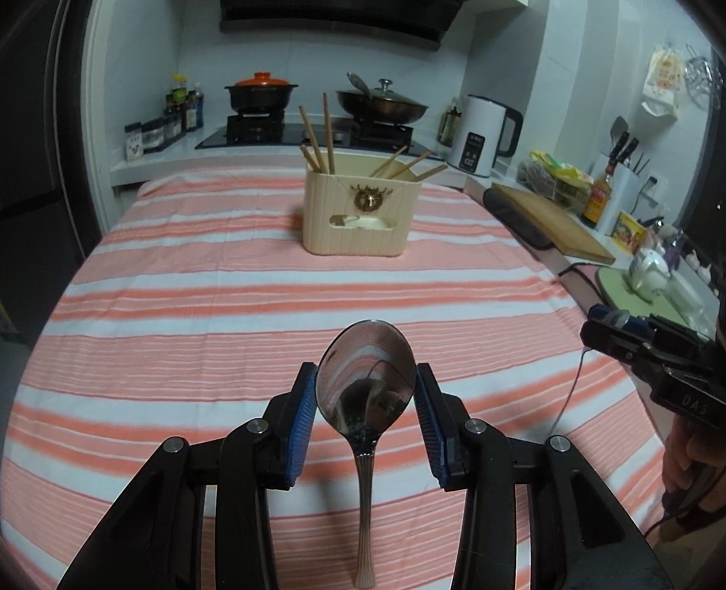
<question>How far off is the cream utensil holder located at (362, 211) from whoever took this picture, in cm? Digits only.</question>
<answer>38.6</answer>
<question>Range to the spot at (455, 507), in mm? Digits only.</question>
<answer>183</answer>
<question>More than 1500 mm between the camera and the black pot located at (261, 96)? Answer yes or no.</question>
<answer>No</answer>
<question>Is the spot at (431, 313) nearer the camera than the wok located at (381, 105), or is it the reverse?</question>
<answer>spot at (431, 313)</answer>
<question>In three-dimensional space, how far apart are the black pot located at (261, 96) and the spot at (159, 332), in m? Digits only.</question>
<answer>0.789</answer>
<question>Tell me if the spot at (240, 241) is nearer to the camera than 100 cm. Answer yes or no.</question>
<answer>Yes</answer>
